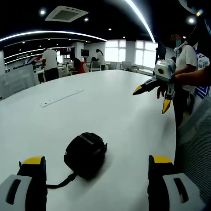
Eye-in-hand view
Please tell me the depth of the point at (109, 167) as seen from the camera. Measure in inches. Say it as you would aloud.

seven inches

Depth of the point at (108, 119) from the viewer (inches)? Say it as you would aloud.

fourteen inches

Is the point at (140, 44) farther from the camera than the tape measure located at (85, 154), or is it the other way around?

the point at (140, 44)

Does the point at (123, 169) lie beyond 3.4 inches of the camera? Return a boolean.

true

Which is farther from the spot the photo was taken from, the point at (128, 168) or the point at (111, 74)?

the point at (111, 74)

How far off is the point at (73, 82) from whoever took this picture (inches)? Say it as you would aloud.

thirty-one inches

What's the 3D distance the point at (123, 169) to the tape measure located at (85, 154) (inches)? Say it as you would aloud.

four inches

